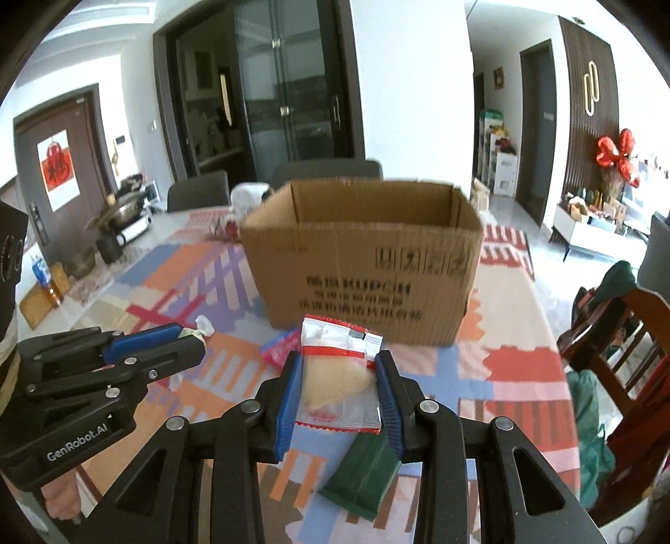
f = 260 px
> need distance the dark green flat packet at [359, 477] to the open cardboard box at [364, 250]
In meters, please.
It's about 0.19 meters.
> distance from camera to the dark green flat packet at [359, 477]? In meters, please.
I'd say 0.17 meters.
> So how far away from us is the open cardboard box at [364, 250] in this picture? In meters, please.
I'd say 0.22 meters.
